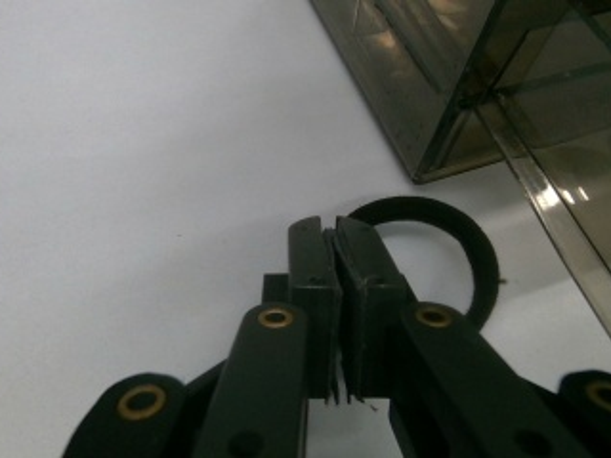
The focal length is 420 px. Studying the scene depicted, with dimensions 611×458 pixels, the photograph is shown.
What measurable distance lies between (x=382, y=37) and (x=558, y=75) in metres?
0.056

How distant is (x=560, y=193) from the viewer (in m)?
0.087

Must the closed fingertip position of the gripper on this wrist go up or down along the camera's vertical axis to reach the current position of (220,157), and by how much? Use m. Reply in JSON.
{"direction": "up", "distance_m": 0.031}

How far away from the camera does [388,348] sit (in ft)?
0.250

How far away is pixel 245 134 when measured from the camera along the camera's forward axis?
0.462ft

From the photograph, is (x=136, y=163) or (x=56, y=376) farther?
(x=136, y=163)

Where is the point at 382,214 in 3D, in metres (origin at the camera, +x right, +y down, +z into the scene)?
(0.020, -0.004, 0.111)

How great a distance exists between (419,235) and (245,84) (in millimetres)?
84

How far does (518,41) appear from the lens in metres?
0.087

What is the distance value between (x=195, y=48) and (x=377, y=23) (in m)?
0.074

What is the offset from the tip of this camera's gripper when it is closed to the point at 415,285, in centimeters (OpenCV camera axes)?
(2.7, 0.8, 0.4)

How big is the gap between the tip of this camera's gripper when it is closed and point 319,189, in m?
0.027

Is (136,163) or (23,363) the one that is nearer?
(23,363)

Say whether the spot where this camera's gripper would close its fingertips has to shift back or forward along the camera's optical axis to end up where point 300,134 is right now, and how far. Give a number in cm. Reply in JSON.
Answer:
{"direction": "forward", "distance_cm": 2.8}

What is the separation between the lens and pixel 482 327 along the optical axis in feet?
0.361

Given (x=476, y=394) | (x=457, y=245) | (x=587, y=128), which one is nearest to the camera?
(x=476, y=394)

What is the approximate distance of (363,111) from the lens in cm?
14.8

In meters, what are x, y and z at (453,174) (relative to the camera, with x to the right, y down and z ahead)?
(0.047, -0.017, 0.135)

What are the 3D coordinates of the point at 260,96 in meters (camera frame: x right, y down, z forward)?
(-0.016, -0.048, 0.149)

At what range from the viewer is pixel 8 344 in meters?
0.105

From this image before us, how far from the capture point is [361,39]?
0.447 feet

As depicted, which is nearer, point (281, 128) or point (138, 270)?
point (138, 270)

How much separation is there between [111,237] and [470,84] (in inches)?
4.13

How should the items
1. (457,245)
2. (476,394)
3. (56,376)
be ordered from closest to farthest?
1. (476,394)
2. (56,376)
3. (457,245)

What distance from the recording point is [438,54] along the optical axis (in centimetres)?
9.9

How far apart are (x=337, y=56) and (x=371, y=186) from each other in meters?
0.060

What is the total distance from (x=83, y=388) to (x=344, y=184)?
93mm
